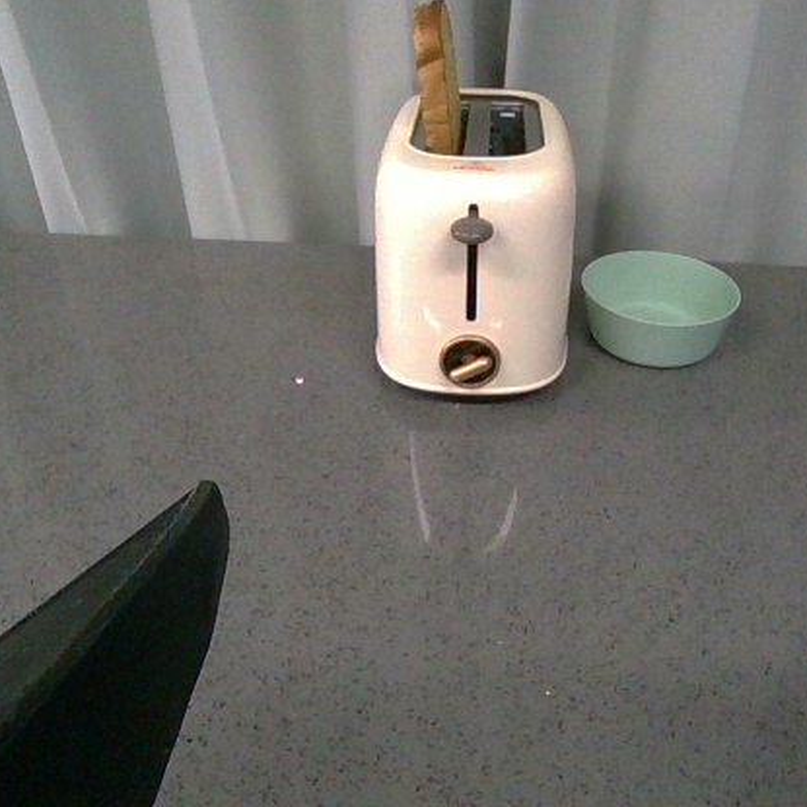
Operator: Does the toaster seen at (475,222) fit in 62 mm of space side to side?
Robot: No
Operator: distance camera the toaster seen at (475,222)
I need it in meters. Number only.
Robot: 0.447
